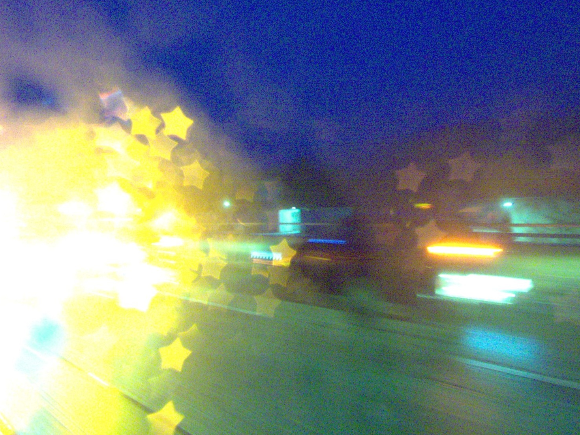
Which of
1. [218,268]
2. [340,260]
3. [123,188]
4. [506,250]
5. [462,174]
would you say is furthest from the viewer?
[462,174]

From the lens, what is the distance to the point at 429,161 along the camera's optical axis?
3894 centimetres

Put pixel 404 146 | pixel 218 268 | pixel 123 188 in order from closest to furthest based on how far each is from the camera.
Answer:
pixel 218 268 < pixel 123 188 < pixel 404 146

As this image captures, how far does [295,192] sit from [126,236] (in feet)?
180

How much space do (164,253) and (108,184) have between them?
82.9 ft

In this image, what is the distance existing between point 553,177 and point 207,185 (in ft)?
184

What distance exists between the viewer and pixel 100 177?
2817 centimetres

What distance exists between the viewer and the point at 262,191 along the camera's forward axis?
220 ft

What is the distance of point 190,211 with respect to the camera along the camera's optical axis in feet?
251

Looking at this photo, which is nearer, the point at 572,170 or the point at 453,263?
the point at 453,263

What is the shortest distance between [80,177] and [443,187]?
3175 centimetres

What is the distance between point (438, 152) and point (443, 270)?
3742 cm

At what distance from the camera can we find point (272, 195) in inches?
2652

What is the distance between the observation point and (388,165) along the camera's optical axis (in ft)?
142

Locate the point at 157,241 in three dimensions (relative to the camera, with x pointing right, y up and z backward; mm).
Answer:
(-2129, -372, -6368)

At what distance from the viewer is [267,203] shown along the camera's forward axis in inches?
2634

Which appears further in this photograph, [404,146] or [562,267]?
[404,146]

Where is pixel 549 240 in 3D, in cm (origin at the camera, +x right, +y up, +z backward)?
(452, -39, -681)

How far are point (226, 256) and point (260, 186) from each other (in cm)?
5523

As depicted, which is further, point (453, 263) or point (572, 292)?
point (572, 292)

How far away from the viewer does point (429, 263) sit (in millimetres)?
5009

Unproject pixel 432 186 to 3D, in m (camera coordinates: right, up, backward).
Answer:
(14.21, 3.05, -39.09)

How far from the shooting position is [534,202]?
45.4 meters
